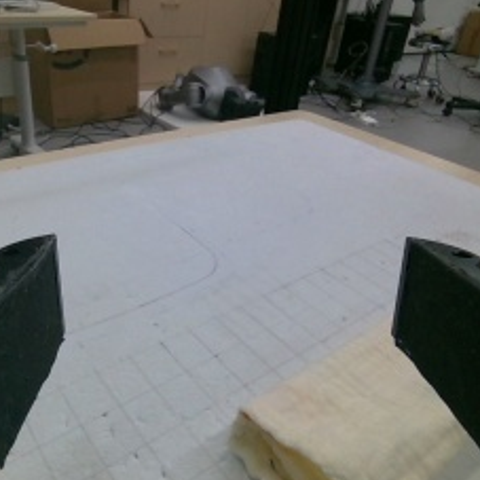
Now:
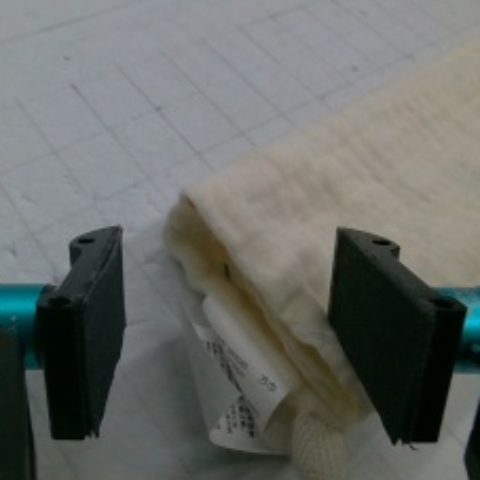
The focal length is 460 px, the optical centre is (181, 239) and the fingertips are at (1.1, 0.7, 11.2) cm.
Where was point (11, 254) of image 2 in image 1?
[135, 457]
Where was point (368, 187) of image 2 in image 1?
[356, 399]
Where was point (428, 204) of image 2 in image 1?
[396, 406]
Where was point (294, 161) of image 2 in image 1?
[306, 388]
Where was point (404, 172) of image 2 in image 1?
[379, 389]
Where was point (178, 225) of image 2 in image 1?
[239, 432]
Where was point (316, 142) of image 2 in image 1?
[319, 375]
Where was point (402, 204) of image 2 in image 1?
[379, 407]
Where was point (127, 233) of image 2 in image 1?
[206, 442]
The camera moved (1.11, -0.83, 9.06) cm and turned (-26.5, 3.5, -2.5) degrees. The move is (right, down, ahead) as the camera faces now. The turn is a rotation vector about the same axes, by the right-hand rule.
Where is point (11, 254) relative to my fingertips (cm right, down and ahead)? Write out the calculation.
In image 1: (135, 457)
Lens distortion: small
With the camera's turn undone = (135, 457) rotated by (26.5, -3.5, 2.5) degrees = (108, 228)
Parallax in x = 108 - 11 = 97 px
Pixels from centre = 108 - 181 = -73 px
Depth = (focal length * move right - pixels from centre * move ahead) / parallax = (460 * 1.11 - (-73) * 9.06) / 97 = (510.6 - (-661.38)) / 97 = 1171.98 / 97 = 12.1 cm
Right of the camera = (x - centre x) * depth / focal length = (11 - 181) * 12.1 / 460 = -4.5 cm
Down from the camera = (y - centre y) * depth / focal length = (254 - 239) * 12.1 / 460 = 0.4 cm
From the fingertips = (right, down, depth) - fingertips = (-4.5, 0.4, 12.1) - (1.1, 0.7, 11.2) = (-5.6, -0.3, 0.9) cm
Between the fingers? no
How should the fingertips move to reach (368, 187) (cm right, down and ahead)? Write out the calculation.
In image 1: (356, 399)
Lens distortion: small
With the camera's turn undone = (356, 399) rotated by (26.5, -3.5, 2.5) degrees = (314, 185)
Parallax in x = 314 - 368 = -54 px
Pixels from centre = 314 - 181 = 133 px
Depth = (focal length * move right - pixels from centre * move ahead) / parallax = (460 * 1.11 - 133 * 9.06) / (-54) = (510.6 - 1204.98) / (-54) = -694.38 / (-54) = 12.9 cm
Right of the camera = (x - centre x) * depth / focal length = (368 - 181) * 12.9 / 460 = 5.2 cm
Down from the camera = (y - centre y) * depth / focal length = (187 - 239) * 12.9 / 460 = -1.5 cm
From the fingertips = (right, down, depth) - fingertips = (5.2, -1.5, 12.9) - (1.1, 0.7, 11.2) = (4.1, -2.2, 1.7) cm
Between the fingers? no
